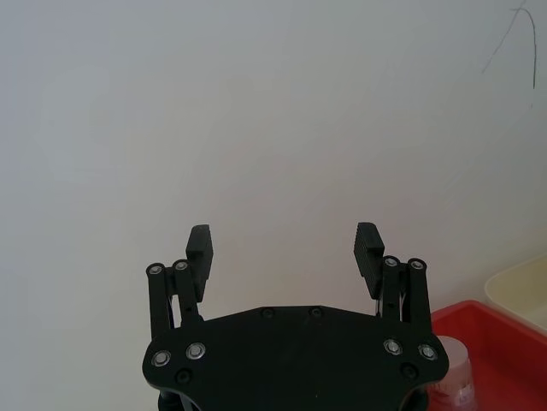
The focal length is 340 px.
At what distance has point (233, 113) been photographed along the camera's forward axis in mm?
386

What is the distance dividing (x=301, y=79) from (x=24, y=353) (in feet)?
1.460

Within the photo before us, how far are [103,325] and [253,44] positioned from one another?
368 millimetres

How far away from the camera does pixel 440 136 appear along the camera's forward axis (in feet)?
1.545

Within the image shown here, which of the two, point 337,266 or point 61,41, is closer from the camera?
point 61,41

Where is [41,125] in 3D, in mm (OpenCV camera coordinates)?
(-237, -84, 342)

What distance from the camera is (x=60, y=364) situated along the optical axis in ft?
1.267

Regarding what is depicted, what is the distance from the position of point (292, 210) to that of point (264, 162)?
75mm

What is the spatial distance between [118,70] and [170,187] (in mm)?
134

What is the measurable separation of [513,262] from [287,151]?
426 mm

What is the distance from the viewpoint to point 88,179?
364 mm

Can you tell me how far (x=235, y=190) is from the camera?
1.347 feet

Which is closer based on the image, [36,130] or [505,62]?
[36,130]

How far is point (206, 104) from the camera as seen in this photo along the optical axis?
1.235 ft

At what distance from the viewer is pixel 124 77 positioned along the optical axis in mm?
350

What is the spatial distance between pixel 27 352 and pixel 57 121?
0.260 m

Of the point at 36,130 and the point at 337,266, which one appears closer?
the point at 36,130

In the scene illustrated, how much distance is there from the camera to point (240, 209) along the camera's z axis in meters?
0.419

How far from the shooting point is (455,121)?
0.472m

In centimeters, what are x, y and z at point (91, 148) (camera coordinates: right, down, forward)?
(-19.4, -6.3, 35.9)

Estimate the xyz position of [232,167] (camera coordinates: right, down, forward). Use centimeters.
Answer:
(-4.7, -4.7, 40.1)
